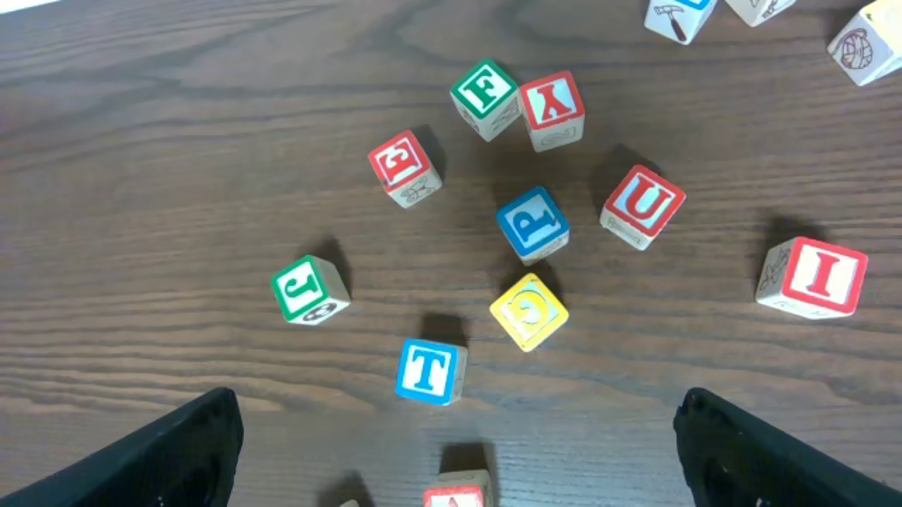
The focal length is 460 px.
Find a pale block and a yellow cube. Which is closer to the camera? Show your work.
Pale block: at (668, 21), depth ~ 26.5 cm
Yellow cube: at (530, 314), depth ~ 23.3 cm
Comparison: 23.3 < 26.5
Closer: yellow cube
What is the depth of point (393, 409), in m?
0.269
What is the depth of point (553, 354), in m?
0.255
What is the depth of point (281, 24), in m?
0.344
